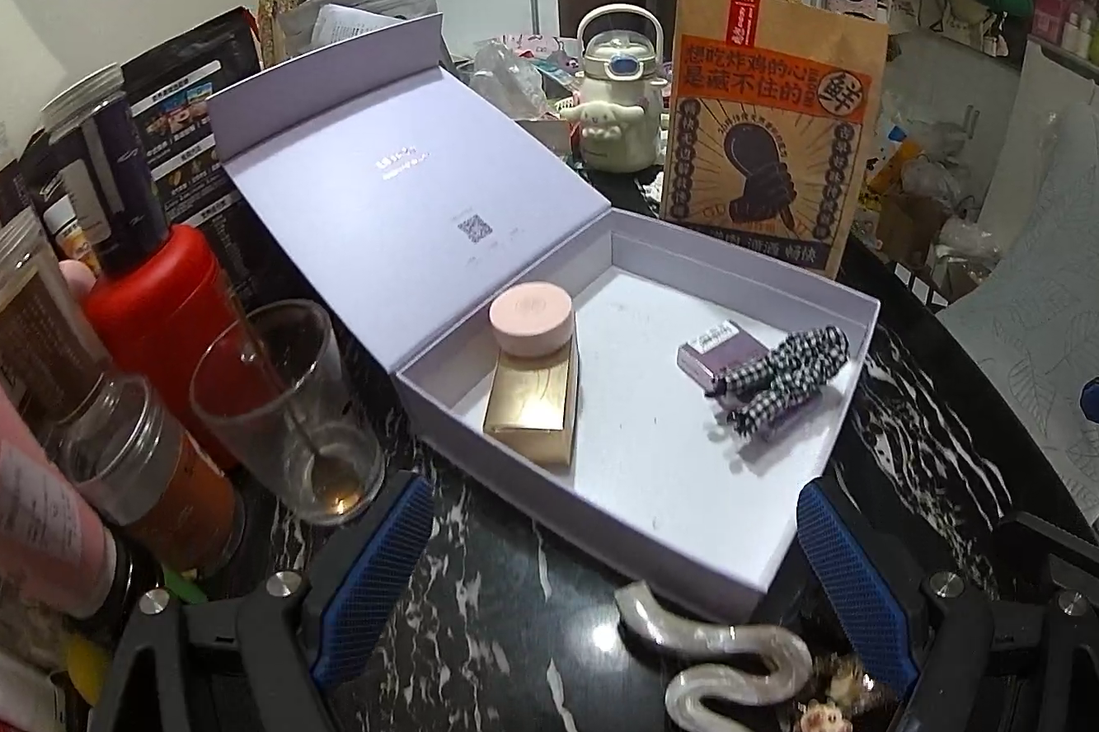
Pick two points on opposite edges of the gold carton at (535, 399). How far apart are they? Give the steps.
True span ~ 4.8 cm
Edges: (490, 396), (575, 402)
Span in the image = sqrt((575 - 490)**2 + (402 - 396)**2) = 85 px
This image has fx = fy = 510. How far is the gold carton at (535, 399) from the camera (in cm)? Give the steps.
Depth = focal length * true span / span in the image = 510 * 4.8 / 85 = 28.8 cm
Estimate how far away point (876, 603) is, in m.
0.069
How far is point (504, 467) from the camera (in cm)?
24.3
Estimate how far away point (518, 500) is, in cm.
26.5
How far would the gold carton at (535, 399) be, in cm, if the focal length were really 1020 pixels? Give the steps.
Depth = focal length * true span / span in the image = 1020 * 4.8 / 85 = 57.6 cm
